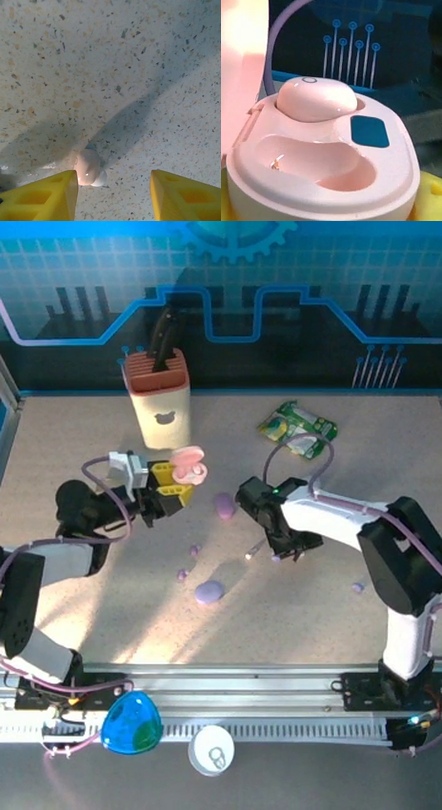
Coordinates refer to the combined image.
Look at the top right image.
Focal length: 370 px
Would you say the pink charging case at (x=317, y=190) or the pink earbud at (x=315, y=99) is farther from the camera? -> pink earbud
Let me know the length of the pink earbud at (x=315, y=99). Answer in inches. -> 0.8
